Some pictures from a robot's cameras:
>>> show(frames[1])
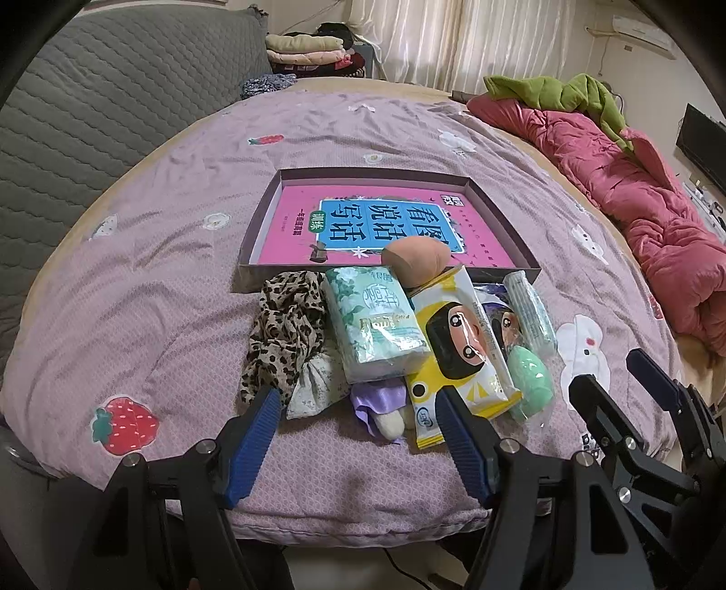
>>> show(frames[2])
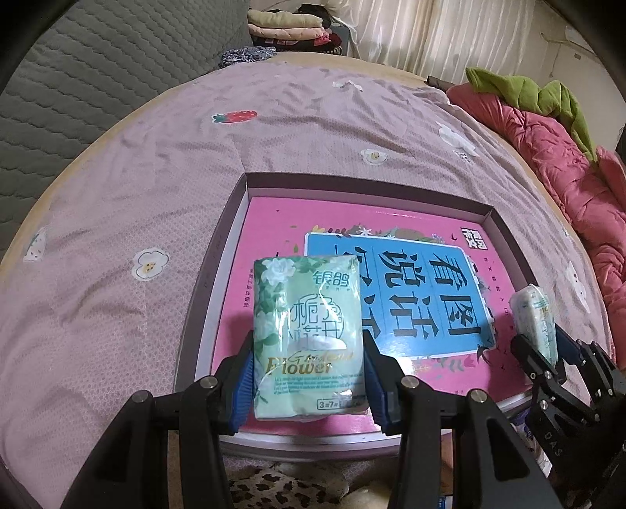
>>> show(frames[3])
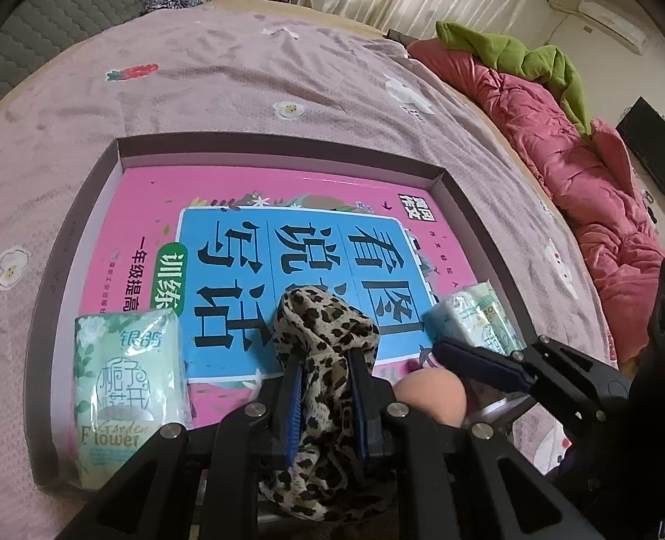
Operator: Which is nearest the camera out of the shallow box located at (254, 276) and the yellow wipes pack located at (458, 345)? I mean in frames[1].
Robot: The yellow wipes pack.
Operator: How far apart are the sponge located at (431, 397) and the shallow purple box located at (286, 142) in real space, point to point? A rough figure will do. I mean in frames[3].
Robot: About 199 millimetres.
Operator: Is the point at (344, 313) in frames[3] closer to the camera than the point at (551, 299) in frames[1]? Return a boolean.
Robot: True
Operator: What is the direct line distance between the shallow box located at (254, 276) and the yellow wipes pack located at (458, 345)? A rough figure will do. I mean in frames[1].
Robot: About 176 millimetres.
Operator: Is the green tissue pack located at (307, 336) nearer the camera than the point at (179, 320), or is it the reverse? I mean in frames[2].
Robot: The green tissue pack located at (307, 336).
